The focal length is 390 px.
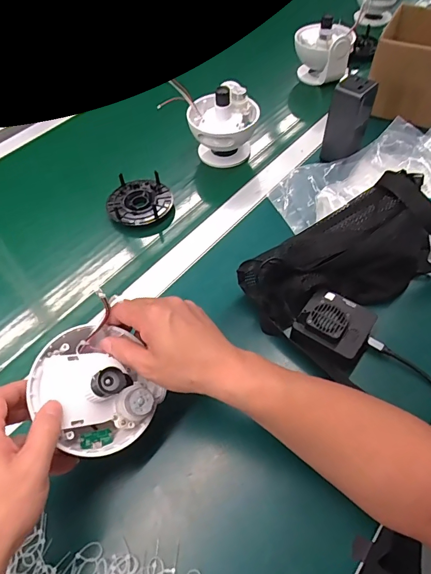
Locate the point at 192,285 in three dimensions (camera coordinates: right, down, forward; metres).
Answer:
(-0.031, -0.002, 0.538)

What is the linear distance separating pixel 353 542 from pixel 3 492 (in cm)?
30.1

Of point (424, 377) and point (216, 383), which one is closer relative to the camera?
point (216, 383)

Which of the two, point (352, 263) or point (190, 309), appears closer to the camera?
point (190, 309)

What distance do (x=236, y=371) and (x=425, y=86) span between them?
56.0cm

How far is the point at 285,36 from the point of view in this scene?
2.594ft

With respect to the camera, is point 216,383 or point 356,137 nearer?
point 216,383

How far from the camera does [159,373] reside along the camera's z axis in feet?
1.120

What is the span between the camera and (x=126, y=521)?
1.241 ft

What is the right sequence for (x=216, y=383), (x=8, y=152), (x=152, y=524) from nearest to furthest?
(x=216, y=383) → (x=152, y=524) → (x=8, y=152)

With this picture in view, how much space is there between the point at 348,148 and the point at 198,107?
0.252 metres

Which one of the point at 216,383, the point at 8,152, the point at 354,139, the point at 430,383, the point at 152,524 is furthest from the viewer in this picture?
the point at 8,152

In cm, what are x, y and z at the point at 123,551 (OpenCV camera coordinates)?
(-8.4, 24.2, 36.1)

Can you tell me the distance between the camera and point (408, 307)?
1.656 feet

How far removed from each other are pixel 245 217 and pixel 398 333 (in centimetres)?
26.7

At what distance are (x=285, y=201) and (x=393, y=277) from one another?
0.189 m

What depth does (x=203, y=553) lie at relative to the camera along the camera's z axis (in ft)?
1.175

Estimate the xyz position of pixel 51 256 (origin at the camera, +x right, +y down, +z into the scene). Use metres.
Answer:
(-0.381, -0.071, 0.918)

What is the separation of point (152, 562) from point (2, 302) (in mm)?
732

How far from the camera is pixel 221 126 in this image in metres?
0.617

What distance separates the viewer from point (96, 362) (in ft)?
1.232

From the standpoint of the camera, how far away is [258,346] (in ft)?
1.615

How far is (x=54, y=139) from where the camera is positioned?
761 millimetres
